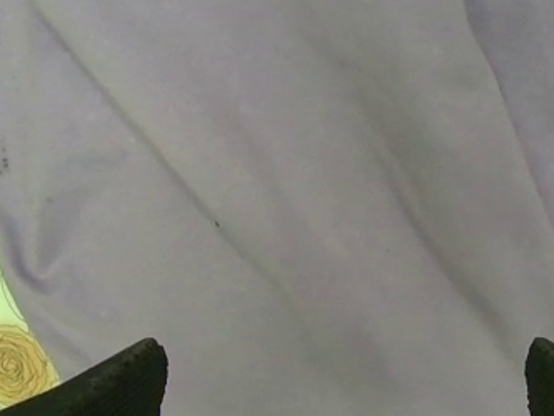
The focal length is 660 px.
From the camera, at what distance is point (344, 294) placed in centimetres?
24.9

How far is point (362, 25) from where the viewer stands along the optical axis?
0.235m

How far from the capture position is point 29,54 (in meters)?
0.275

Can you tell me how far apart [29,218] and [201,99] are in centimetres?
9.1

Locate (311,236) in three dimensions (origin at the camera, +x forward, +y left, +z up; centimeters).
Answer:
(25.0, -1.3, -1.1)

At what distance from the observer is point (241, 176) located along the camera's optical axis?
255 mm

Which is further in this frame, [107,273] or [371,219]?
[107,273]

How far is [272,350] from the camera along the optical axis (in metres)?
0.260

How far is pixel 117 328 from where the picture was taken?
27.9cm

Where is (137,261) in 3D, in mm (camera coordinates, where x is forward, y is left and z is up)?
(273, 56, -22)

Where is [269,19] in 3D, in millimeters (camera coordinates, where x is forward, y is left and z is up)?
(245, 2, 68)

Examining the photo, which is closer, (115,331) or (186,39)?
(186,39)

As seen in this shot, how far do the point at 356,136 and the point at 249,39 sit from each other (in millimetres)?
53

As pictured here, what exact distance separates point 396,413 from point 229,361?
0.071 metres

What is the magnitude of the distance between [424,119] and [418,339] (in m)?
0.082

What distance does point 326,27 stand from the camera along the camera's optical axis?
23.9 cm

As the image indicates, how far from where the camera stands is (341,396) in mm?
254

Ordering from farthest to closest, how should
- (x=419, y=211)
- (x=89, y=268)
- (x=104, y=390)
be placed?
(x=89, y=268), (x=419, y=211), (x=104, y=390)

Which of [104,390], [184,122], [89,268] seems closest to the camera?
[104,390]

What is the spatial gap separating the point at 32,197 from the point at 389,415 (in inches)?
6.72

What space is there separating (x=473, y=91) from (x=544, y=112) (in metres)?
0.026

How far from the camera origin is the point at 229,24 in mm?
250

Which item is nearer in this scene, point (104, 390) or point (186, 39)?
point (104, 390)
